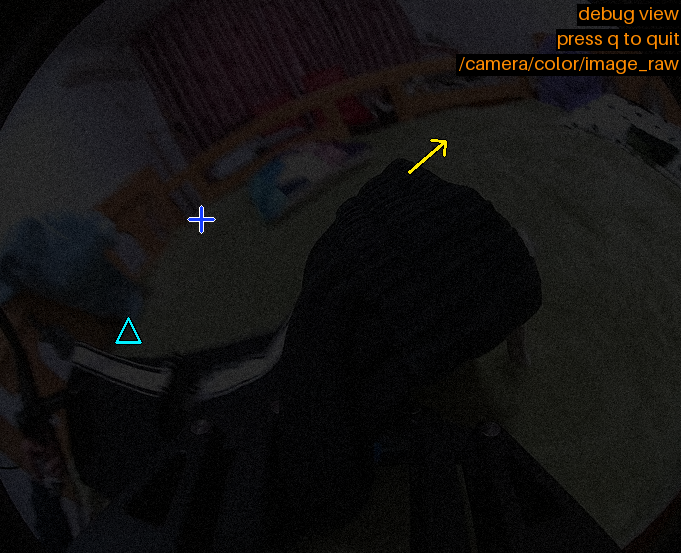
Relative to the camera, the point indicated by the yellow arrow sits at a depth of 62.3 centimeters.
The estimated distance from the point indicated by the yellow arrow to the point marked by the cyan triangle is 106.6 centimeters.
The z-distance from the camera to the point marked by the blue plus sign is 98.1 centimeters.
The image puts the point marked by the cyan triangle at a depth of 56.4 centimeters.
